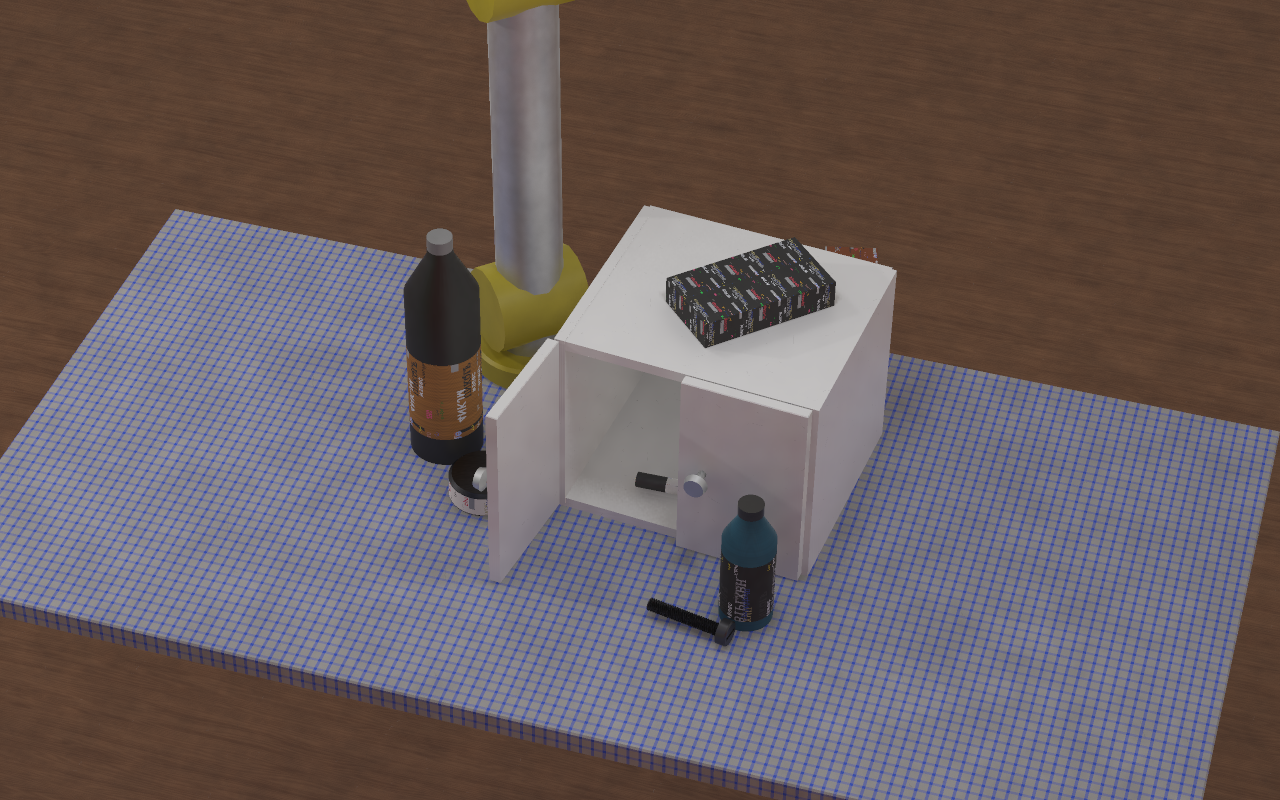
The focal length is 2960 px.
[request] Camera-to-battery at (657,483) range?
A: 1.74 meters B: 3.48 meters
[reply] B
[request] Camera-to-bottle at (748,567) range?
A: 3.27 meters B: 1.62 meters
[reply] A
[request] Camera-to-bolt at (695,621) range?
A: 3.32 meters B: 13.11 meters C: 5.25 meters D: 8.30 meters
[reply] A
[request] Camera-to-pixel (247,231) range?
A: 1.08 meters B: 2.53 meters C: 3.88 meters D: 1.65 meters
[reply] C
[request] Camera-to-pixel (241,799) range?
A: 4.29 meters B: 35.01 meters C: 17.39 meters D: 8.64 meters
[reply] A
